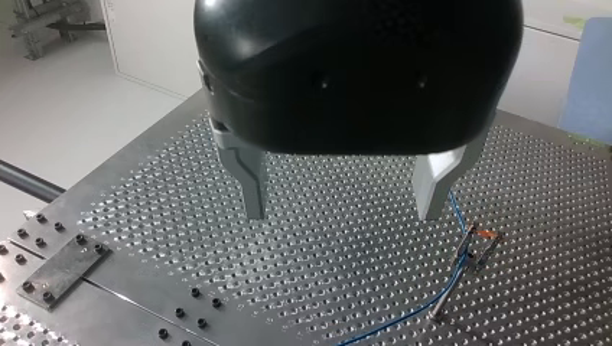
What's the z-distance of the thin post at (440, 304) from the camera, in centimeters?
53.6 cm
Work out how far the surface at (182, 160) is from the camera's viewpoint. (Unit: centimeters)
70.8 cm
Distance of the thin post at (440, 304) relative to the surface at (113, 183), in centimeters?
48.9 cm
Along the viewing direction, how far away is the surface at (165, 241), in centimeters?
58.9 cm
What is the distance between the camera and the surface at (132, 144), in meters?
0.720 m
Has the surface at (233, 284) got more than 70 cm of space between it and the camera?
no
